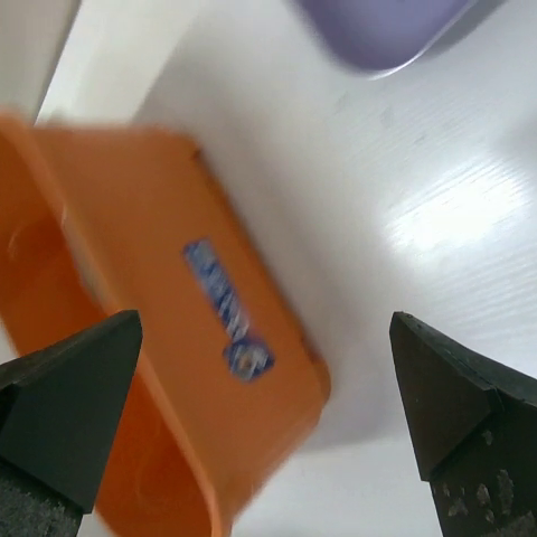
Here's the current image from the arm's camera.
[request] If the camera wanted to lean toward the orange plastic bin at x=120, y=204, which way would it lean, left or right?
[reply] Left
[request] Would swinging the camera right bring the orange plastic bin at x=120, y=204 closer to the middle of the image?
[reply] No
